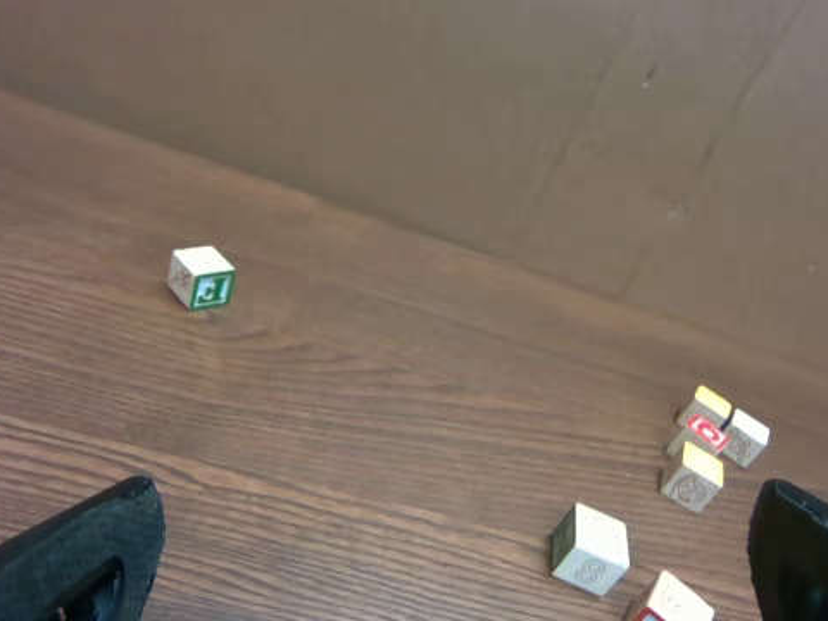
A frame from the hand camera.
To grab the pale block @ <747, 432>, do I steer left or right?

right

How far is it, along the gripper's heading, from the fingertips to the pale block @ <747, 432> in cm?

approximately 29.4 cm

how far sideways is the white block @ <694, 471> from the tool tip
[cm]

right: 16.7 cm

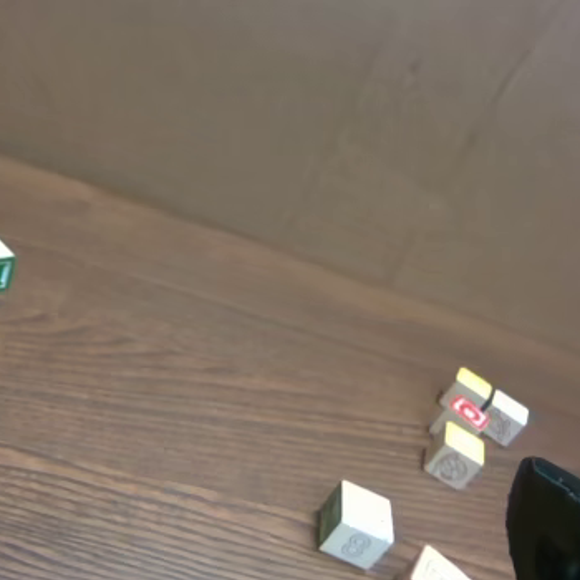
To grab the pale block @ <509, 416>, do I steer left or right?

right

How far is it, along the gripper's heading, from the fingertips to the white block @ <454, 459> in cm?

approximately 22.2 cm

how far sideways is the white block @ <454, 459> from the tool tip
[cm]

right: 16.9 cm

